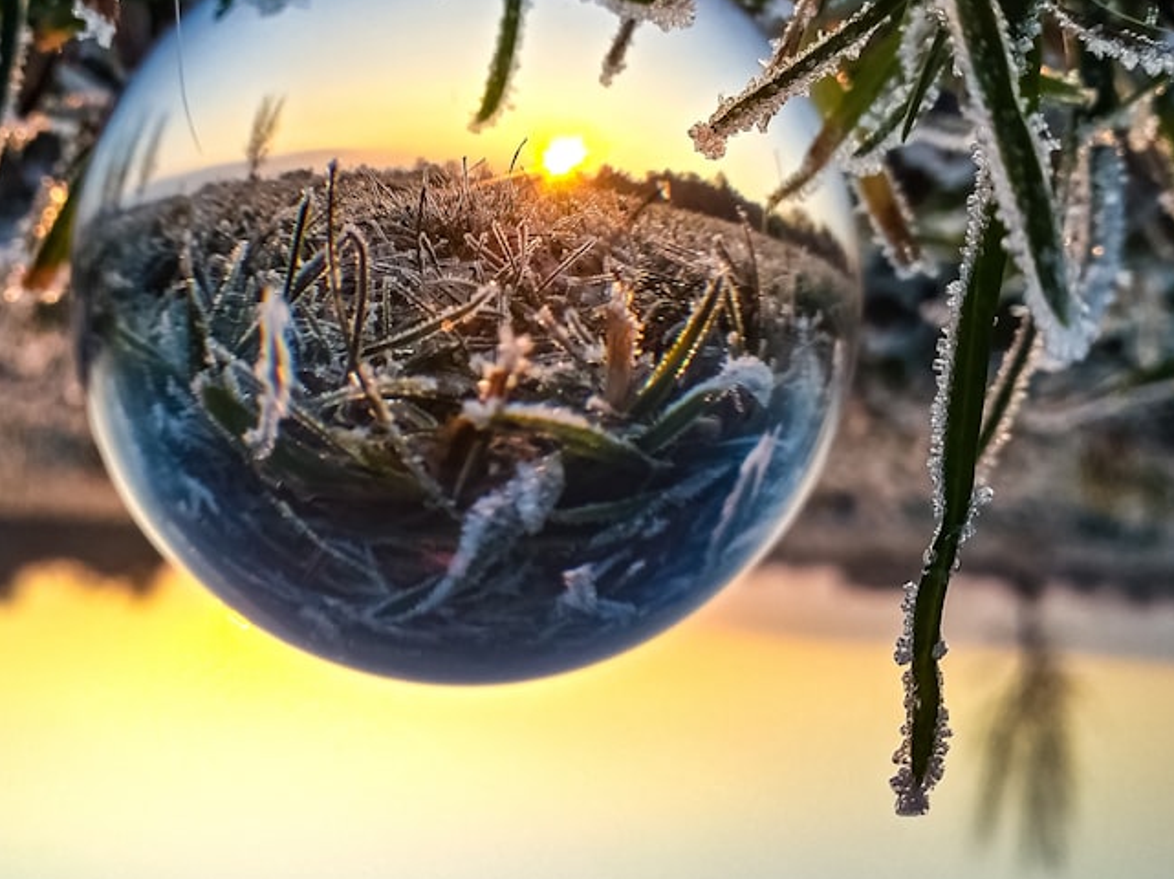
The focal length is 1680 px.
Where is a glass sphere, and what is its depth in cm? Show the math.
Location: (456, 317)
Edges: (81, 217), (836, 418)
Apparent span = √((836 - 81)² + (418 - 217)²) = 781 px
Actual span ≈ 8.0 cm
Depth = focal length · actual span / apparent span = 1680 · 8.0 / 781 = 17.2 cm
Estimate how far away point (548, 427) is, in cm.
16.4
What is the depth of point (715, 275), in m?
0.169
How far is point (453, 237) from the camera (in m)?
0.160
